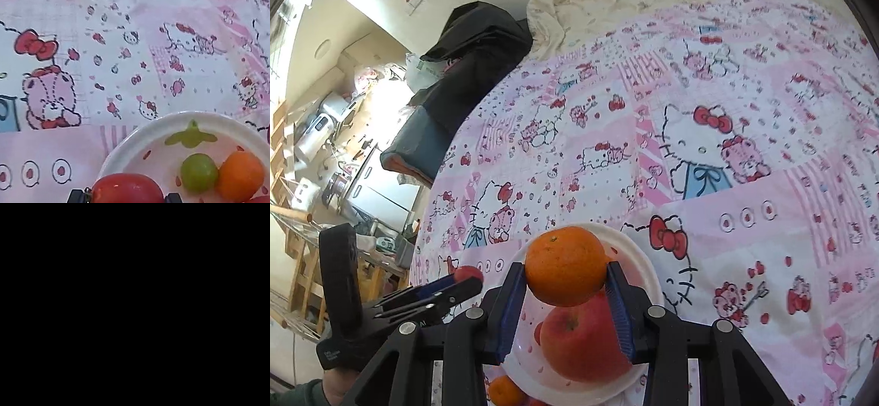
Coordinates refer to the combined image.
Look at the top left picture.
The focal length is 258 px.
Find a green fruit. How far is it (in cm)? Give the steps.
Pixel: (199, 173)
Edge pixels: (193, 153), (205, 192)
Size in the image = √((205 - 193)² + (192 - 153)²) = 41 px
Real size ≈ 3.3 cm
Depth = focal length × real size / size in the image = 258 × 3.3 / 41 = 20.8 cm
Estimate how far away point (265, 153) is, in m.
0.219
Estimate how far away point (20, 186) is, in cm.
17.3
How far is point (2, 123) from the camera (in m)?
0.179
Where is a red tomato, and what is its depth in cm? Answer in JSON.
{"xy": [128, 201], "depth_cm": 10.8}
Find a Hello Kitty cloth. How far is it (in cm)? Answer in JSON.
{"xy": [39, 40], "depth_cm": 22.8}
